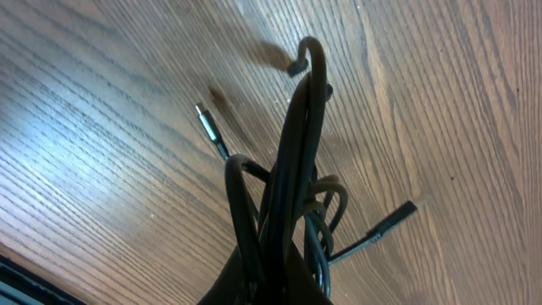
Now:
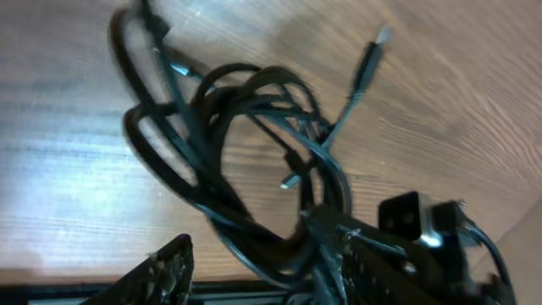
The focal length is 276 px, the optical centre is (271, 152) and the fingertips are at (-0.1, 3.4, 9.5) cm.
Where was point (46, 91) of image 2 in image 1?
[139, 83]
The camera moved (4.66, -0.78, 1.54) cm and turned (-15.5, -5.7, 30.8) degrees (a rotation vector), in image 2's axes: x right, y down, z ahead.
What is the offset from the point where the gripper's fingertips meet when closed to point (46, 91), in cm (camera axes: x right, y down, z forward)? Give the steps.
Same point in image 1: (139, 83)
Lens distortion: small
Without the rotation = (139, 83) rotated by (15.5, 5.7, -30.8) degrees = (126, 81)
Parallax in x = 126 - 46 = 80 px
Pixels from centre = 126 - 271 = -145 px
Depth = (focal length * move right - pixels from centre * move ahead) / parallax = (276 * 4.66 - (-145) * 1.54) / 80 = (1286.16 - (-223.3)) / 80 = 1509.46 / 80 = 18.9 cm
Right of the camera ~ -15.7 cm
Down from the camera ~ -4.3 cm
Offset = (right, down, depth) - fingertips = (-15.7, -4.3, 18.9) - (-0.1, 3.4, 9.5) = (-15.6, -7.7, 9.4) cm
Between the fingers? no
